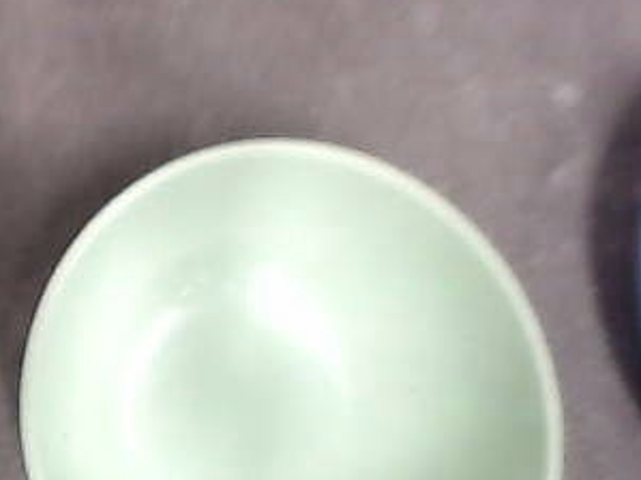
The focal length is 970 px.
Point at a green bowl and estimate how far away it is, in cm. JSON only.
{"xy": [290, 403], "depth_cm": 28.9}
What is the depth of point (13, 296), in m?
0.274
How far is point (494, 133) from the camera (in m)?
0.325
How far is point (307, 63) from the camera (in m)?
0.311
